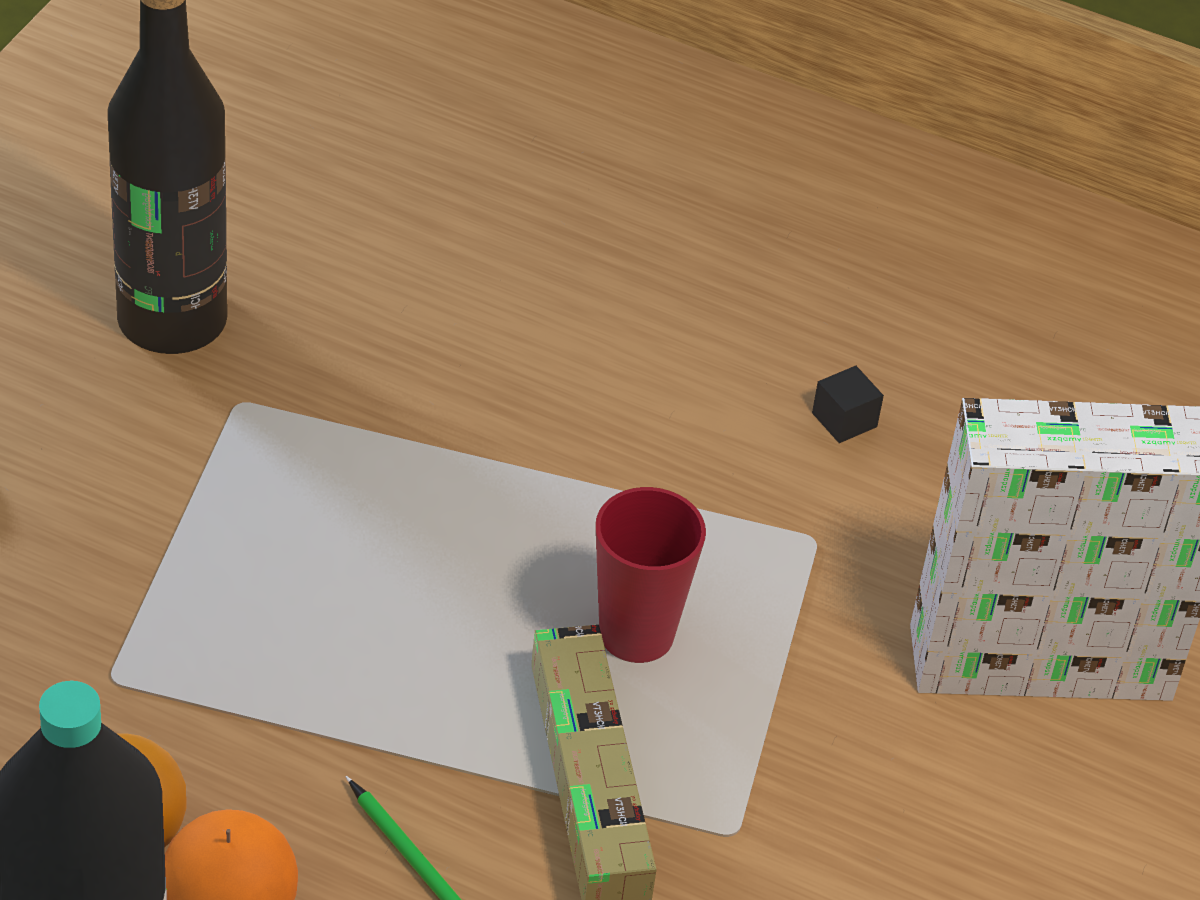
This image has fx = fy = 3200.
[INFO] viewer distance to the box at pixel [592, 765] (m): 1.93
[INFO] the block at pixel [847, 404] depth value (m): 2.17
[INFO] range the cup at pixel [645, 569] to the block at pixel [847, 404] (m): 0.27
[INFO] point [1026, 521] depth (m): 1.92
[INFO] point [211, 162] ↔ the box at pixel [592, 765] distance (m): 0.48
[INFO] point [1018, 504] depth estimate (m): 1.91
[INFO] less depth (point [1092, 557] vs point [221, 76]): point [1092, 557]
